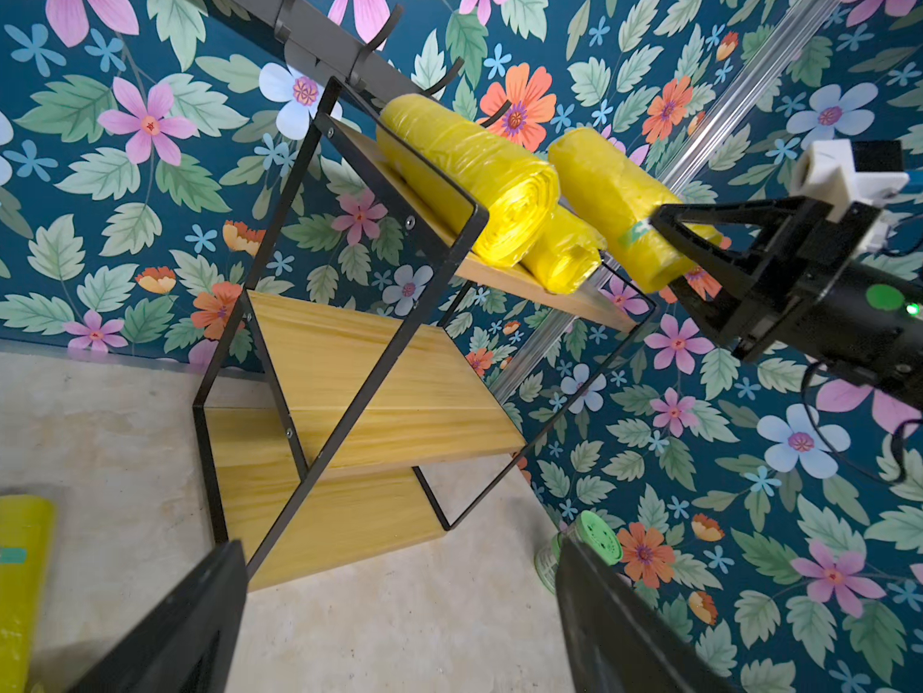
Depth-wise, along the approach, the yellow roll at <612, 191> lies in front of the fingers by 0.22 metres.
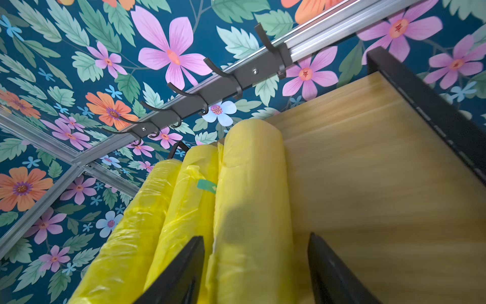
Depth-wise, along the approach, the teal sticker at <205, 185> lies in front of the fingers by 0.06 metres.
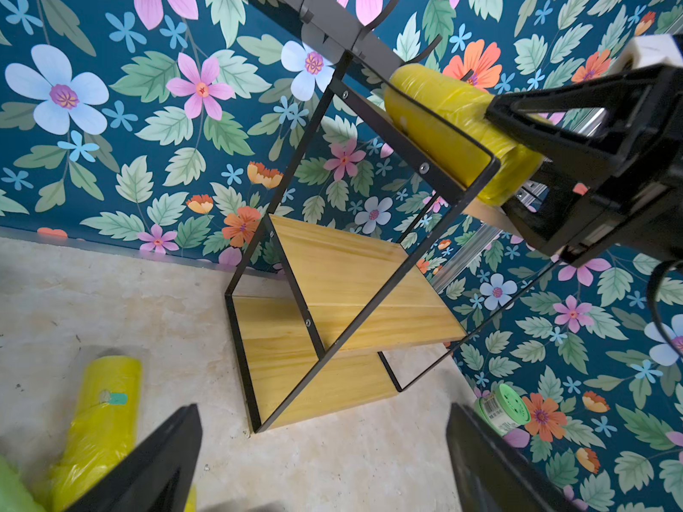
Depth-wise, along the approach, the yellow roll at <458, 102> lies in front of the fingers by 0.17 metres.
